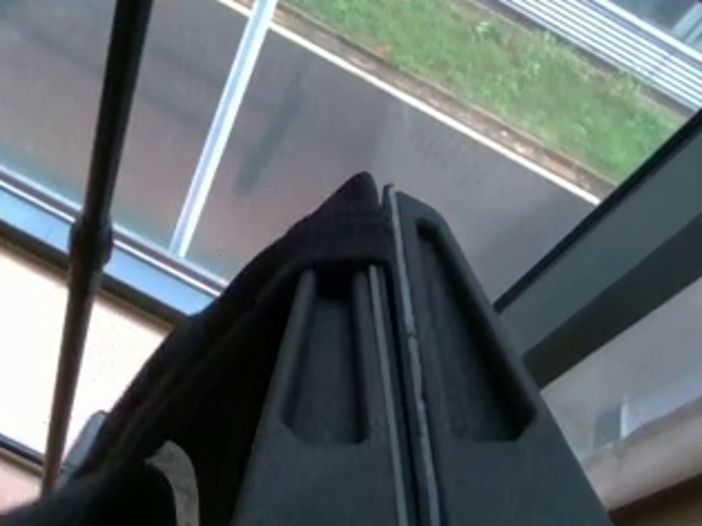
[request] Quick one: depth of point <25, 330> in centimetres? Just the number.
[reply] 133
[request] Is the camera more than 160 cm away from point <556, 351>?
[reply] No.
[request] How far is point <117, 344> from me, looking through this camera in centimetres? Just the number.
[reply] 139
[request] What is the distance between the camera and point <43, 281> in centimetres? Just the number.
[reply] 139
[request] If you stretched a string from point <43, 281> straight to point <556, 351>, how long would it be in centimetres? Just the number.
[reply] 97
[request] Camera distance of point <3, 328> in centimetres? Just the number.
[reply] 131
